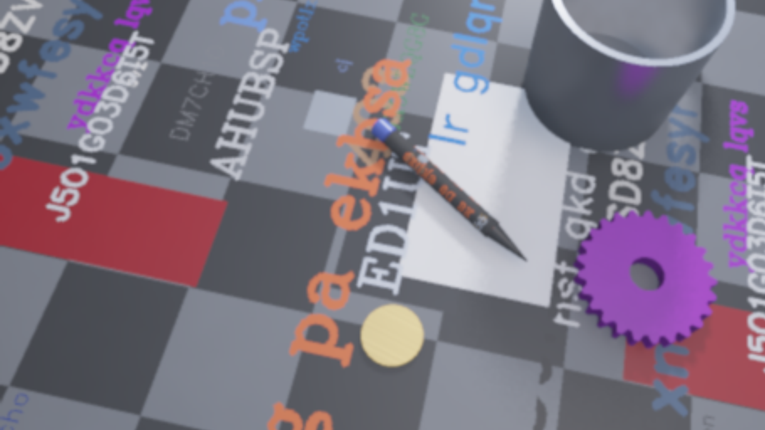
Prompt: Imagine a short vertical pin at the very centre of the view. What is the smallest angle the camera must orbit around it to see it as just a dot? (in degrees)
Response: around 25°

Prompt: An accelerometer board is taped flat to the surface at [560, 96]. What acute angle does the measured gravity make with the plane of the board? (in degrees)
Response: around 2°

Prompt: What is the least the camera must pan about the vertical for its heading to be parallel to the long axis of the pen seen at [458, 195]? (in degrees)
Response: around 43°

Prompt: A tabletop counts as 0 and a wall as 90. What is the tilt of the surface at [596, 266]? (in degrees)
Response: around 0°

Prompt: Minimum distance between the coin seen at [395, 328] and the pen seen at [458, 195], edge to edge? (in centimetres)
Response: around 4.7 cm

